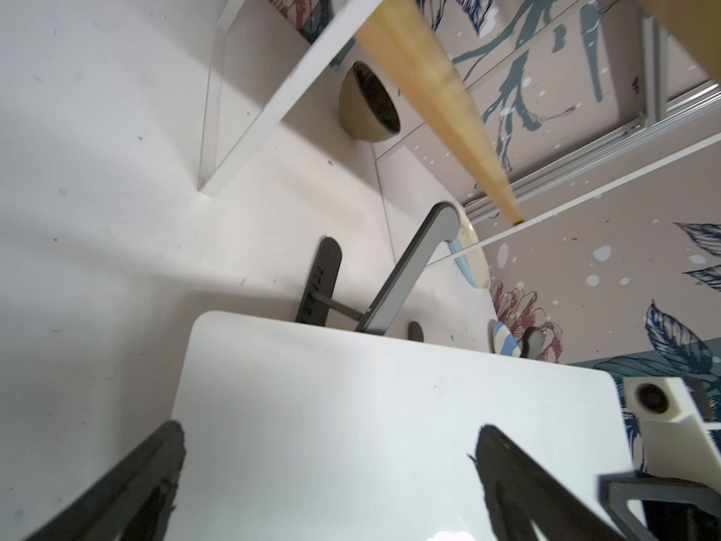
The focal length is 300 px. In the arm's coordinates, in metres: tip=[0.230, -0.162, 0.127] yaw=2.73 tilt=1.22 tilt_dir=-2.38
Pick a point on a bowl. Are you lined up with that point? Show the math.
Bowl: at (367, 109)
Going straight down, the gripper lands at: (175, 453)
Gap right in the picture: about 0.128 m
Gap up in the picture: about 0.380 m
Picture right, in the arm's axes = (cos(yaw), sin(yaw)) = (cos(2.73), sin(2.73)) = (-0.916, 0.400)
Picture up, in the arm's axes = (-sin(yaw), cos(yaw)) = (-0.400, -0.916)
Move = gap right * picture right + gap up * picture up = 0.128 * (-0.916, 0.400) + 0.380 * (-0.400, -0.916) = (-0.269, -0.297) m
New position = tip + move = (0.230, -0.162) + (-0.269, -0.297) = (-0.039, -0.459) m
Distance to move = sqrt((-0.269)^2 + (-0.297)^2) = 0.401 m
Lined up (within 0.02 m)? 0.401 >= 0.02, so no
